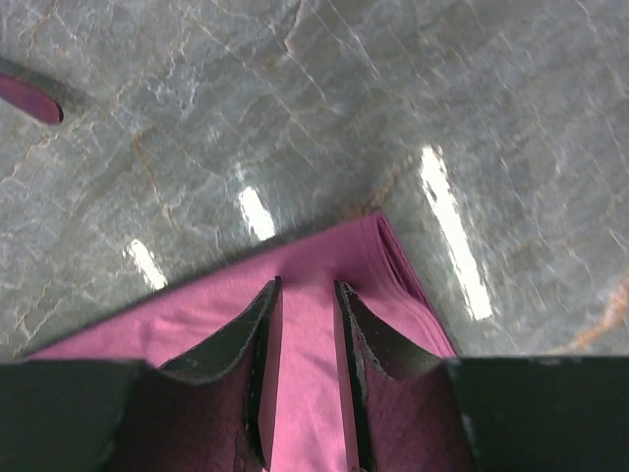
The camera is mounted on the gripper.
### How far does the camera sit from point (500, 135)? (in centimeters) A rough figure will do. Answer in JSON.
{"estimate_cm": 14}

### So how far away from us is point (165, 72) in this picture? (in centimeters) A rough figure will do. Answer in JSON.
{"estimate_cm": 16}

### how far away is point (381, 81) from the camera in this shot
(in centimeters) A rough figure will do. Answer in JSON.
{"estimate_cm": 14}

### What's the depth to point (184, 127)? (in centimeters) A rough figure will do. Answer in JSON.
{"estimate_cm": 16}

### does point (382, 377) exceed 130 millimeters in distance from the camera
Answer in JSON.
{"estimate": false}

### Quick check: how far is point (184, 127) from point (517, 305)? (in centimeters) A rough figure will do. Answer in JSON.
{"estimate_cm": 16}

